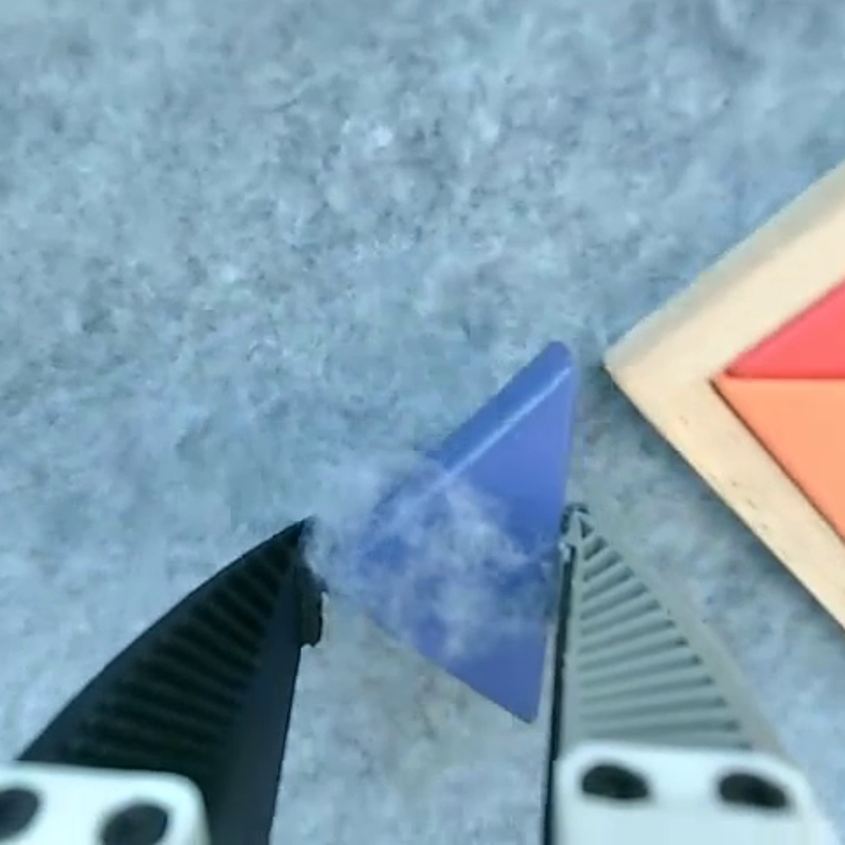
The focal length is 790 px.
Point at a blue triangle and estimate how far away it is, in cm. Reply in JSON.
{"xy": [470, 527], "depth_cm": 11.6}
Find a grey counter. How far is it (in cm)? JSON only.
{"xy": [88, 266], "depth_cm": 10.8}
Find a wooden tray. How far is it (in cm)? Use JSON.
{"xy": [703, 414], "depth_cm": 11.3}
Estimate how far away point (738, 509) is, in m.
0.12
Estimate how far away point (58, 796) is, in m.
0.07
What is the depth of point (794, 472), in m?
0.12
